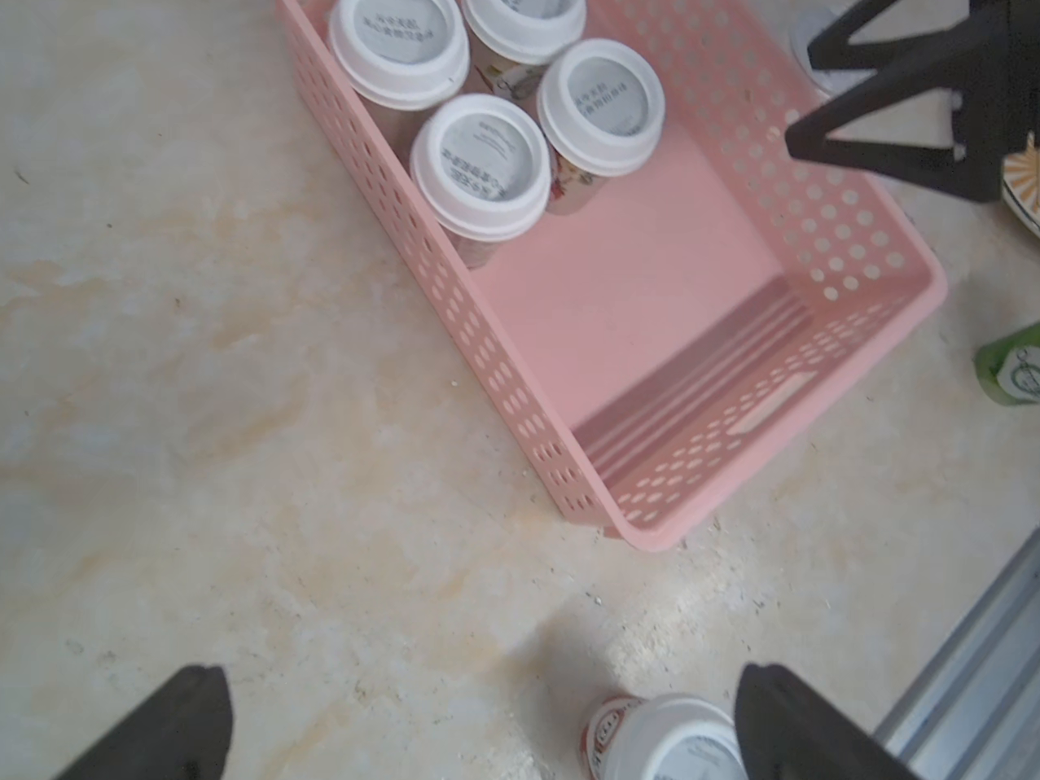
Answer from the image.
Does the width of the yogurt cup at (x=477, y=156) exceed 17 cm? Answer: no
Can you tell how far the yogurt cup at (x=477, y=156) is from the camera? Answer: approximately 28.1 cm
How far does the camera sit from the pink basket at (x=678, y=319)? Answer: approximately 35.8 cm
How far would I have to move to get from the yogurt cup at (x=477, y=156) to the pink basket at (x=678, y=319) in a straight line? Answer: approximately 17.0 cm
